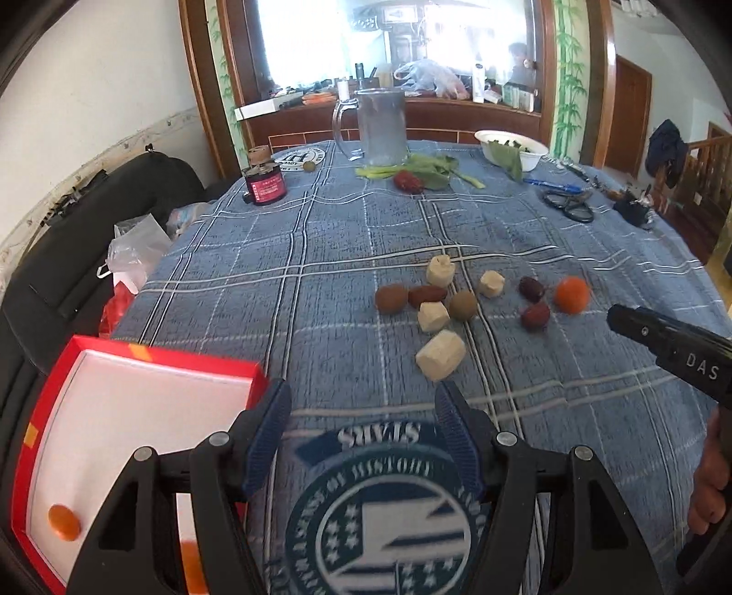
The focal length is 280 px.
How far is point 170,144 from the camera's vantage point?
1.02m

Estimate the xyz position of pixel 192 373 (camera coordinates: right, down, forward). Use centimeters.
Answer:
(-13.3, 4.9, 18.7)

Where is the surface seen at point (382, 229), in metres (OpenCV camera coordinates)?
(0.022, -0.091, 0.309)

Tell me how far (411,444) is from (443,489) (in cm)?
3.5

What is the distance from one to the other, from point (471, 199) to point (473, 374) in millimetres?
271

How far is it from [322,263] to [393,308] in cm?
10.0

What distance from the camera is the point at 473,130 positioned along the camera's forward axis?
0.76 m

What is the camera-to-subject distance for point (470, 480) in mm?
69

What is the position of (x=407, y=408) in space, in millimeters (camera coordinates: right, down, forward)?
(28, 62, 170)

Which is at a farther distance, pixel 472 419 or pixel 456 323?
pixel 456 323

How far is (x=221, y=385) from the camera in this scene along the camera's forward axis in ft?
0.60

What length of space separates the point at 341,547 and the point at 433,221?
31.4 centimetres

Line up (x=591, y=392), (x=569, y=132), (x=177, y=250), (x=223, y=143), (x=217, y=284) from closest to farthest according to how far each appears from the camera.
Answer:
(x=591, y=392) → (x=217, y=284) → (x=177, y=250) → (x=569, y=132) → (x=223, y=143)

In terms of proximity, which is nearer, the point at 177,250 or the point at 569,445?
the point at 569,445

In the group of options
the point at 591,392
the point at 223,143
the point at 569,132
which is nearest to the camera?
the point at 591,392

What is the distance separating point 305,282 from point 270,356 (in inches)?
3.29

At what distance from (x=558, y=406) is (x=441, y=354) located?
95mm

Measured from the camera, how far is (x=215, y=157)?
1157 mm

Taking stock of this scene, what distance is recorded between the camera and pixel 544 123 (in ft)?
2.19

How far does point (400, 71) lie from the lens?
0.78m

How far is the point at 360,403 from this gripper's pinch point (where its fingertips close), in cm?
5.2

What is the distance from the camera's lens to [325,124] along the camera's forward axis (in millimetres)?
886

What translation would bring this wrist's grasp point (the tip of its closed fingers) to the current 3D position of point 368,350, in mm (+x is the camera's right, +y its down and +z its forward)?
(4, -5, 73)

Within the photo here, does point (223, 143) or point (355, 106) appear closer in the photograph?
point (355, 106)

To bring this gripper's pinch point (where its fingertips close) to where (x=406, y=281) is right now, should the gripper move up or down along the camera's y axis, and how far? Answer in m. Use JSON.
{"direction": "up", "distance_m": 0.060}

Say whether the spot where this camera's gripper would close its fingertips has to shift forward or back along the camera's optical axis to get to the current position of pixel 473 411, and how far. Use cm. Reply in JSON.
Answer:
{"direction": "back", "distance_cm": 4.2}

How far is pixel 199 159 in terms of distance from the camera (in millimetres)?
1208
